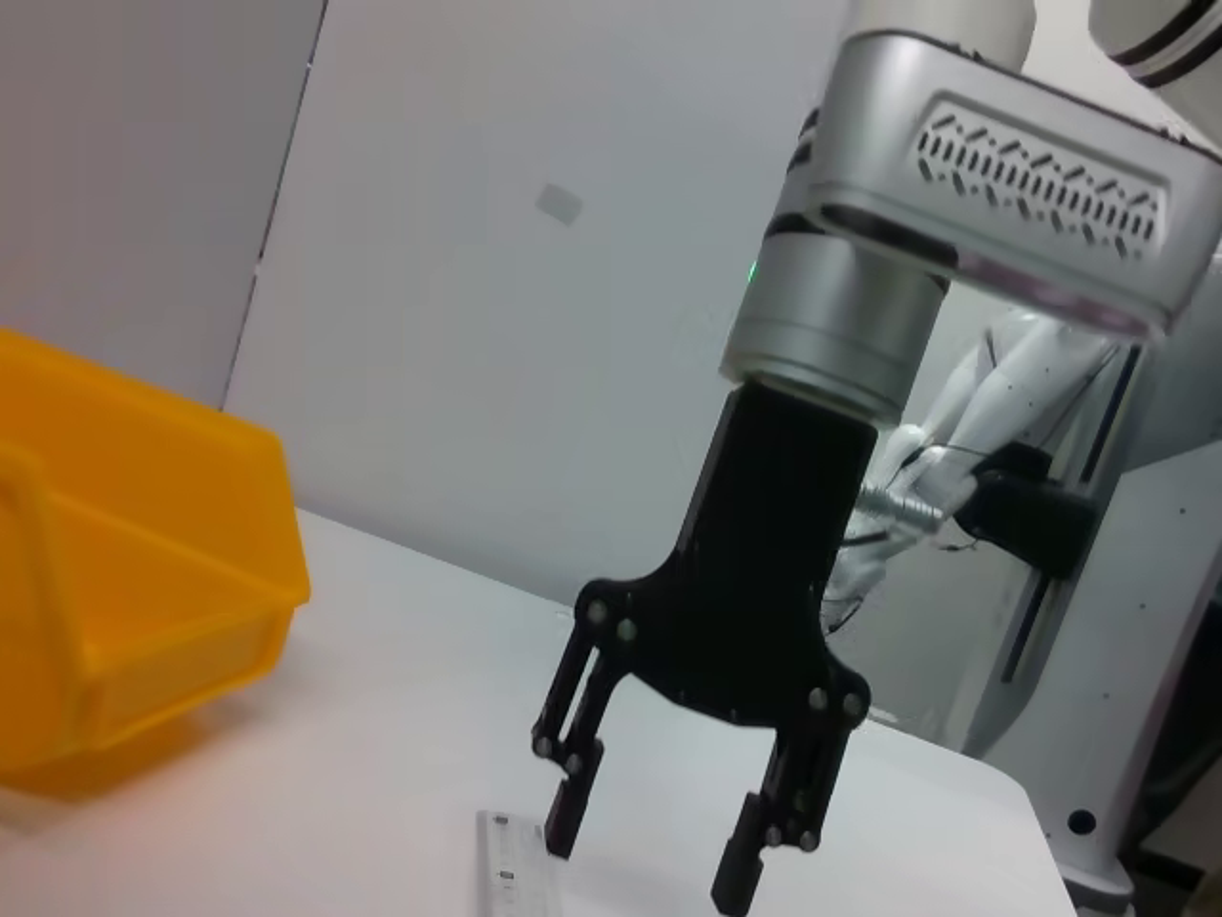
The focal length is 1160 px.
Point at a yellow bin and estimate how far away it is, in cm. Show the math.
Location: (134, 575)
Opposite edges: (155, 388), (155, 765)
Apparent size = 765 − 388 = 377 px
Physical size ≈ 16.0 cm
Depth = focal length × physical size ÷ apparent size = 1160 × 16.0 ÷ 377 = 49.2 cm
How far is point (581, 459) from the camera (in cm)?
83.3
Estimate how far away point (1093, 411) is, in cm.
189.7
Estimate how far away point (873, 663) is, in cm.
255.6
